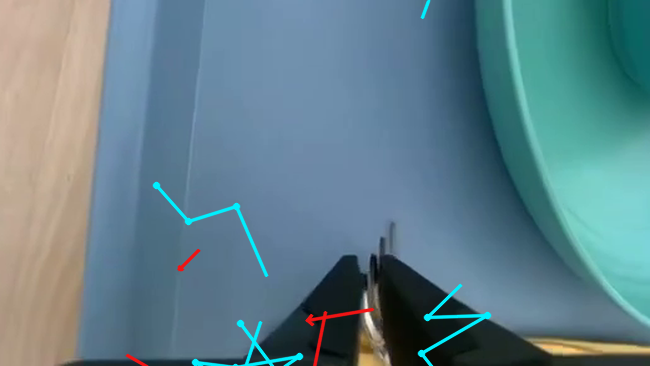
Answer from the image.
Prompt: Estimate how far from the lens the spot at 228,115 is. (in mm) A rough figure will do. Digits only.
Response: 113

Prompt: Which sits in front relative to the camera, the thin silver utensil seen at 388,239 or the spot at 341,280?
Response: spot at 341,280

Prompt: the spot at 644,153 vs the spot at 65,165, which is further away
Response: spot at 644,153

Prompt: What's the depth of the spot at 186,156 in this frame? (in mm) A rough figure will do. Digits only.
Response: 109

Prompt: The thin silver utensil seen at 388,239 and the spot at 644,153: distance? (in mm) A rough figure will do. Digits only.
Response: 129

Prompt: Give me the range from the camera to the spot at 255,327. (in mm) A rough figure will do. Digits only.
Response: 114

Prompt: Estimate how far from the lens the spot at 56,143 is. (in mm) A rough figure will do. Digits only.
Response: 97

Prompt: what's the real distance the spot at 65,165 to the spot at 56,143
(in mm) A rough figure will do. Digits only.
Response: 6

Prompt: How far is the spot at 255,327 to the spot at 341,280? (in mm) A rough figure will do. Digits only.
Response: 40

